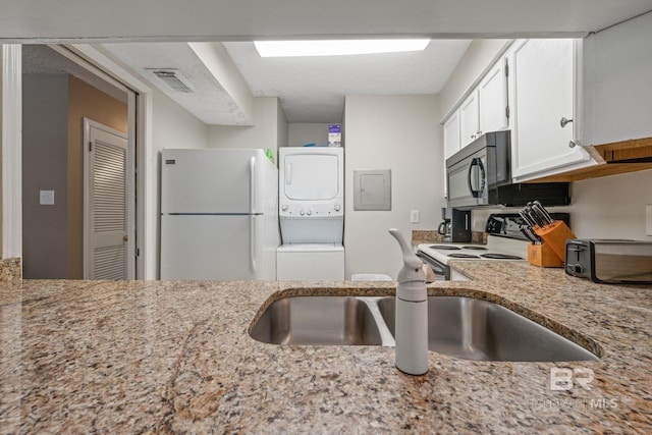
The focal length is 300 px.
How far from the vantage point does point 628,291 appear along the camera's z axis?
101 cm

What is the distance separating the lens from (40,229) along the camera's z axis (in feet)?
9.50

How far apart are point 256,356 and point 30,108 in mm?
3906

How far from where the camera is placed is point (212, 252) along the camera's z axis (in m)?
2.34

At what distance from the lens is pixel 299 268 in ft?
9.73

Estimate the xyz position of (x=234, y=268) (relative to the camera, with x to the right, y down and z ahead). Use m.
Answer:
(-0.72, 0.40, 2.35)

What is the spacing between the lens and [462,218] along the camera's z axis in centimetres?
283

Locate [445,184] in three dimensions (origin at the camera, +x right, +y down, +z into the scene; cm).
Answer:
(117, -32, 292)

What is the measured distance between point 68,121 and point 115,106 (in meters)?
0.65

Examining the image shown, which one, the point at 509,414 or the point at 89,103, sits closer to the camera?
the point at 509,414

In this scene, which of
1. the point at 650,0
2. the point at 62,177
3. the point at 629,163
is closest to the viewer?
the point at 650,0

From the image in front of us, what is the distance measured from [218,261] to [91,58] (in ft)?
4.92

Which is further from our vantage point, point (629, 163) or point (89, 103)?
point (89, 103)

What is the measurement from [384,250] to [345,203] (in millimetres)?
655

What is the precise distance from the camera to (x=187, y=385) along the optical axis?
1.44 feet

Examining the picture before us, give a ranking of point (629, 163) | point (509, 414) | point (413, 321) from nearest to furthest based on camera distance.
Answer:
point (509, 414), point (413, 321), point (629, 163)

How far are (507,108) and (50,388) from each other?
7.09 feet

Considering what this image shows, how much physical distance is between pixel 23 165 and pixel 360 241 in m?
3.44

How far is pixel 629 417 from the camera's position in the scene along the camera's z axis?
1.23 feet

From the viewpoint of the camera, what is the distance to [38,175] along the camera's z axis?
115 inches

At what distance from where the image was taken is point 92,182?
3.12m

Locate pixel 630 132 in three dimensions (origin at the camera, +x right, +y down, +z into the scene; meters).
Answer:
(0.74, -0.21, 0.73)

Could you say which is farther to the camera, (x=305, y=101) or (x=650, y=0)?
(x=305, y=101)
